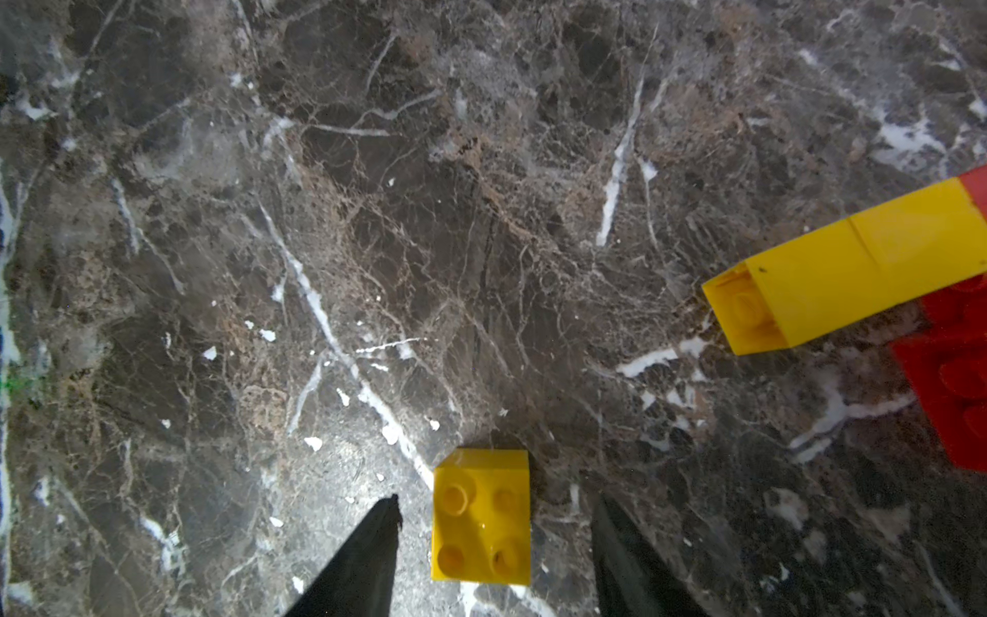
- the yellow lego brick near (481, 497) left/right from fingers (mm; positive means right): -3
- gripper approach offset of the yellow lego brick near (481, 497) (mm): 14
